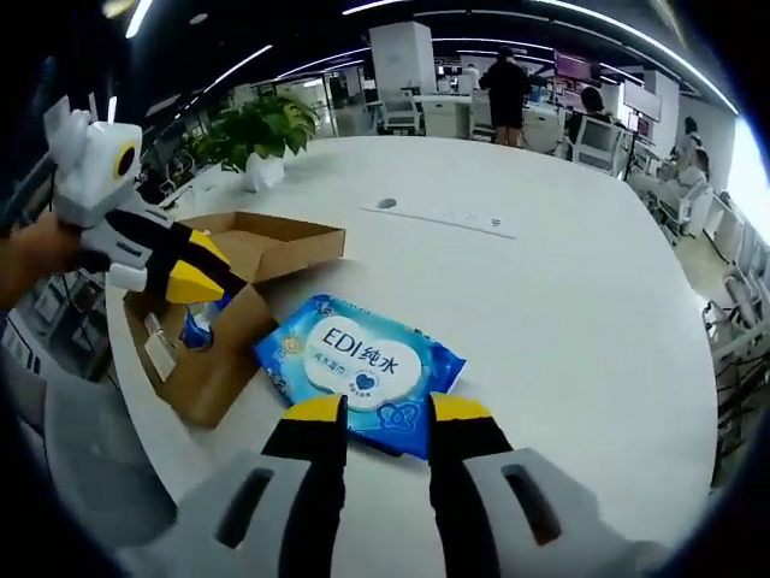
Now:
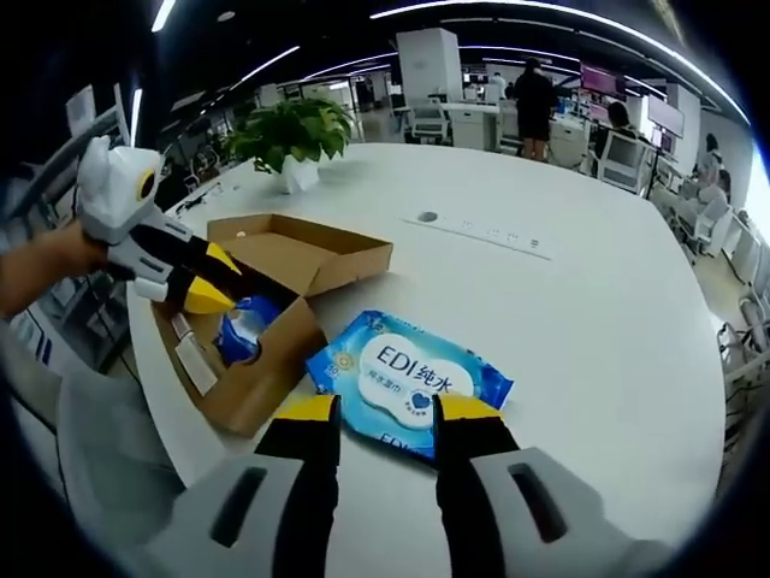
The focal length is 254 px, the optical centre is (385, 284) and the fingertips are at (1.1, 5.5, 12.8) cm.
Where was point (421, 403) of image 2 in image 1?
[366, 385]
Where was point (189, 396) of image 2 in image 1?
[153, 387]
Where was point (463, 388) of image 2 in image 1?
[411, 368]
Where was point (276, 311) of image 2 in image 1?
[228, 299]
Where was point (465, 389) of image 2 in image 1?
[412, 369]
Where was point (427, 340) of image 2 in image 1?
[374, 321]
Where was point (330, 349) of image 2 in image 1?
[278, 334]
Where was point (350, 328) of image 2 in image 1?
[299, 312]
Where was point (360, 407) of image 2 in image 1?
[307, 390]
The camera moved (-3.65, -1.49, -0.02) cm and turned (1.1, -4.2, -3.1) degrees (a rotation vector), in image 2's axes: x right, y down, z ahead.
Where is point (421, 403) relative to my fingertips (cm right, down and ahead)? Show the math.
Match in image 1: (366, 385)
Lens distortion: too large to triangulate
Depth by eye ≈ 19.5 cm
Right of the camera ≈ 3.1 cm
Down from the camera ≈ 10.0 cm
Offset = (right, down, depth) - fingertips = (3.1, 10.0, 19.5) - (1.1, 5.5, 12.8) = (2.0, 4.5, 6.7) cm
Would closing now pinch that exact spot? no
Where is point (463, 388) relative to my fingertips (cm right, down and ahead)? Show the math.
Match in image 1: (411, 368)
Lens distortion: too large to triangulate
Depth by eye ≈ 20.1 cm
Right of the camera ≈ 6.9 cm
Down from the camera ≈ 9.1 cm
Offset = (right, down, depth) - fingertips = (6.9, 9.1, 20.1) - (1.1, 5.5, 12.8) = (5.8, 3.6, 7.3) cm
Would closing now pinch that exact spot? no
